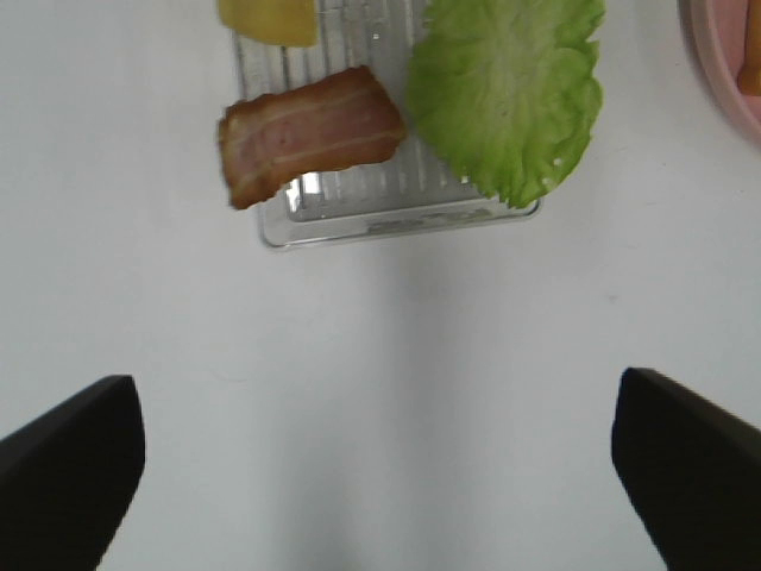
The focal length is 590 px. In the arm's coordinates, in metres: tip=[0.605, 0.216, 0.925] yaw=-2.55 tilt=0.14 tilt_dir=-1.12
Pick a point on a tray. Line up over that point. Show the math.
Tray: pixel (410, 193)
Where the gripper would land: (364, 234)
Error right in the image ≈ 0.025 m
Error up in the image ≈ 0.023 m
Image right, in the arm's axes = (cos(yaw), sin(yaw)) = (cos(-2.55), sin(-2.55)) = (-0.830, -0.558)
Image up, in the arm's axes = (-sin(yaw), cos(yaw)) = (0.558, -0.830)
Move = error right × image right + error up × image up = 0.025 × (-0.830, -0.558) + 0.023 × (0.558, -0.830) = (-0.008, -0.033) m
Goal = tip + move = (0.605, 0.216) + (-0.008, -0.033) = (0.597, 0.183) m
Distance to move = √((-0.008)² + (-0.033)²) = 0.034 m
Lined up to begin with (within 0.02 m)? 0.034 ≥ 0.02, so no
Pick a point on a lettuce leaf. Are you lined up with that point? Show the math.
Lettuce leaf: pixel (505, 95)
Where the gripper would land: (364, 234)
Error right in the image ≈ 0.064 m
Error up in the image ≈ 0.072 m
Image right, in the arm's axes = (cos(yaw), sin(yaw)) = (cos(-2.55), sin(-2.55)) = (-0.830, -0.558)
Image up, in the arm's axes = (-sin(yaw), cos(yaw)) = (0.558, -0.830)
Move = error right × image right + error up × image up = 0.064 × (-0.830, -0.558) + 0.072 × (0.558, -0.830) = (-0.013, -0.095) m
Goal = tip + move = (0.605, 0.216) + (-0.013, -0.095) = (0.592, 0.121) m
Distance to move = √((-0.013)² + (-0.095)²) = 0.096 m
Lined up (within 0.02 m)? 0.096 ≥ 0.02, so no
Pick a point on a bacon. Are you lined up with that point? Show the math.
Bacon: pixel (337, 124)
Where the gripper would land: (364, 234)
Error right in the image ≈ -0.015 m
Error up in the image ≈ 0.058 m
Image right, in the arm's axes = (cos(yaw), sin(yaw)) = (cos(-2.55), sin(-2.55)) = (-0.830, -0.558)
Image up, in the arm's axes = (-sin(yaw), cos(yaw)) = (0.558, -0.830)
Move = error right × image right + error up × image up = -0.015 × (-0.830, -0.558) + 0.058 × (0.558, -0.830) = (0.045, -0.040) m
Goal = tip + move = (0.605, 0.216) + (0.045, -0.040) = (0.650, 0.176) m
Distance to move = √(0.045² + (-0.040)²) = 0.060 m
Lined up (within 0.02 m)? 0.060 ≥ 0.02, so no
